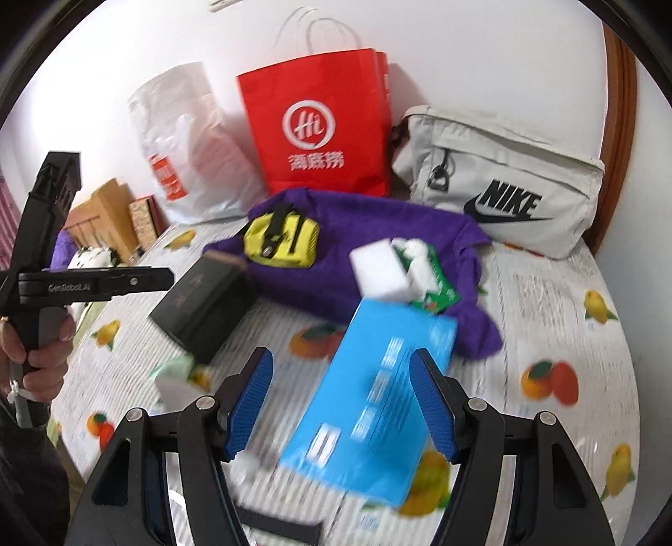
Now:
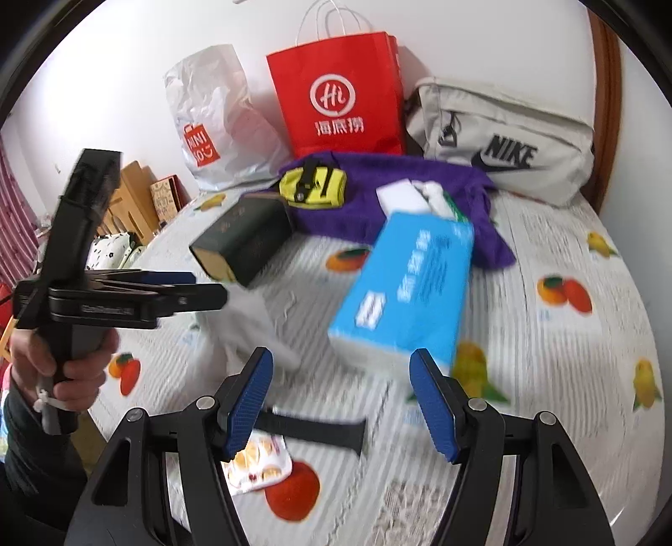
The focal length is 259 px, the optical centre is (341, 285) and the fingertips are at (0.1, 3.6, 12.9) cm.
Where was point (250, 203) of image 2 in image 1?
[208, 268]
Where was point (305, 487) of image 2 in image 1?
out of view
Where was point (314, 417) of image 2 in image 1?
[274, 514]
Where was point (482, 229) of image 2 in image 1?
[468, 317]
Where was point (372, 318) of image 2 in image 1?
[323, 456]
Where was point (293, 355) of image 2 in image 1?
[252, 457]
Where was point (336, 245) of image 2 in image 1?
[302, 319]
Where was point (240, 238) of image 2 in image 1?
[196, 312]
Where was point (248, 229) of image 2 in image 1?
[205, 302]
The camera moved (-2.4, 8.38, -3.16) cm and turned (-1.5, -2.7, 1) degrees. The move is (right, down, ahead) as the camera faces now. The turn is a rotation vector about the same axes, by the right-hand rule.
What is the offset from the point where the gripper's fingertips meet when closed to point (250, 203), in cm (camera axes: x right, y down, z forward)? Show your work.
Match in image 1: (208, 268)
Lens distortion: too large to triangulate
Estimated depth ≈ 31.8 cm
Right of the camera ≈ -12.2 cm
Down from the camera ≈ -11.0 cm
From the fingertips = (right, down, depth) − fingertips = (-12.2, -11.0, 31.8) − (0.1, 3.6, 12.9) = (-12.3, -14.6, 18.9) cm
Is that point where the fingertips would close? no
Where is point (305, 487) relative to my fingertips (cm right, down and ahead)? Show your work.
Match in image 1: out of view, so can't triangulate
Estimated depth ≈ 14.8 cm
Right of the camera ≈ -2.7 cm
Down from the camera ≈ 15.0 cm
From the fingertips = (right, down, depth) − fingertips = (-2.7, 15.0, 14.8) − (0.1, 3.6, 12.9) = (-2.8, 11.4, 1.9) cm
Is that point where the fingertips would close? no
